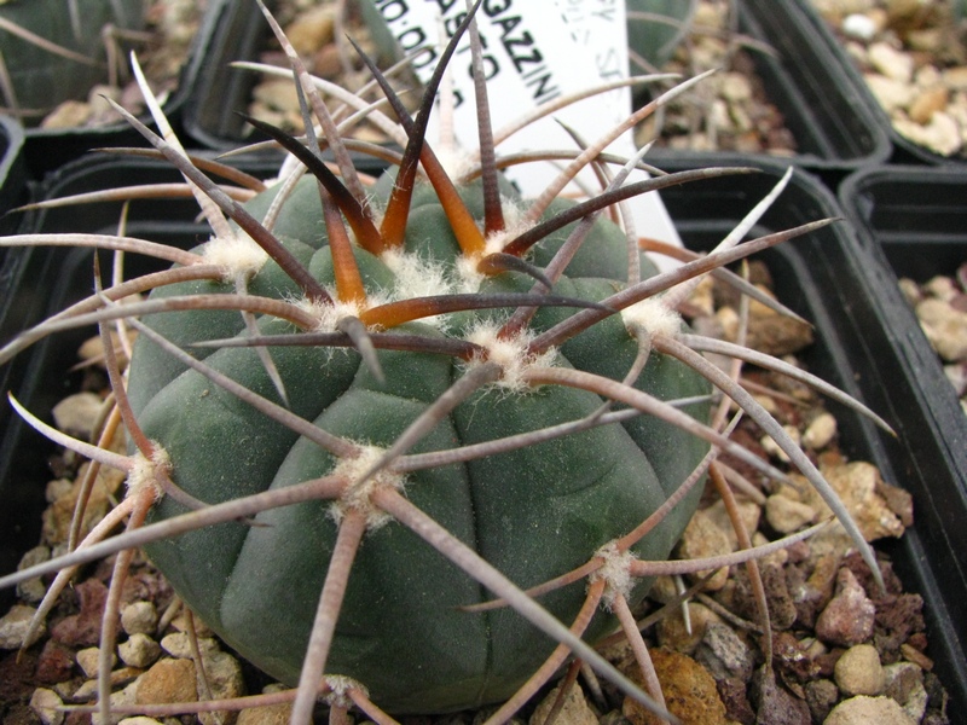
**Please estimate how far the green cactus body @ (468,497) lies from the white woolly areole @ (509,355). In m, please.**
Around 0.013 metres

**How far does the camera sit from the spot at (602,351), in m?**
Around 0.119 metres

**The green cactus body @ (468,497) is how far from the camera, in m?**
Around 0.111 metres

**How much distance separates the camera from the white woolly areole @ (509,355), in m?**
Around 0.110 metres

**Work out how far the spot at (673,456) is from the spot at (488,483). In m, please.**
Around 0.022 metres

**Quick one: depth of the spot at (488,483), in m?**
Around 0.111 metres

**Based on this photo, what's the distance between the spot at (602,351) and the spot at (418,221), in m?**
Around 0.023 metres

